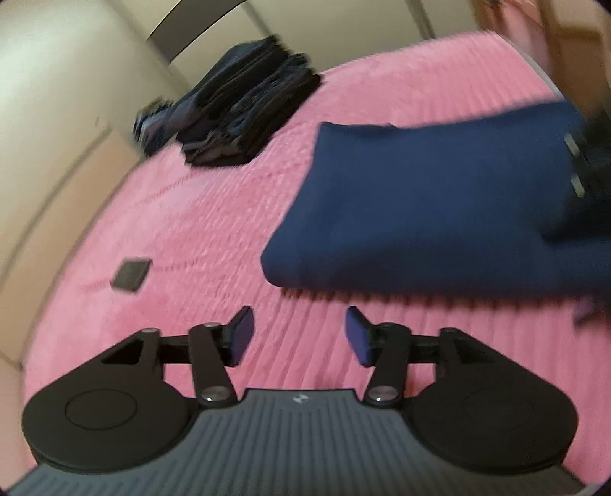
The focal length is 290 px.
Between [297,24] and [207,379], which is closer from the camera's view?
[207,379]

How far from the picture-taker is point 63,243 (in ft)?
4.230

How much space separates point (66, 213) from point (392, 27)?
2226 millimetres

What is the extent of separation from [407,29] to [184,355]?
5.562 feet

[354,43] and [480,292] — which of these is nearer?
[480,292]

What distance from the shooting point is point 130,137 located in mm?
1684

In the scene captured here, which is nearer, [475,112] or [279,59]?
[475,112]

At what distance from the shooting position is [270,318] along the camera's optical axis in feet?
0.864

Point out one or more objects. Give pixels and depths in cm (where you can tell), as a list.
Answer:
- pink bedspread (199, 228): 47.6 cm
- folded navy blue garment (431, 206)

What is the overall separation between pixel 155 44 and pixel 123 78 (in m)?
0.432

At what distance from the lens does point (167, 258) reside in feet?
1.554

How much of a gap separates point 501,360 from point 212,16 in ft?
7.223

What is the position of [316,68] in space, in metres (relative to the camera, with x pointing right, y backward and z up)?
(0.095, -1.554, 1.135)

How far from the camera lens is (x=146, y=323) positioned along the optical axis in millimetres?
386

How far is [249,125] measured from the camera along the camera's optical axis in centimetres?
52.2

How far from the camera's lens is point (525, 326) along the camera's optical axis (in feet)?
0.435

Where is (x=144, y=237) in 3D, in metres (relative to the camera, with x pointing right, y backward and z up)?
(-0.401, -0.635, 0.020)

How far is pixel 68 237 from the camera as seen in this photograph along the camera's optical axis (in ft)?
4.334
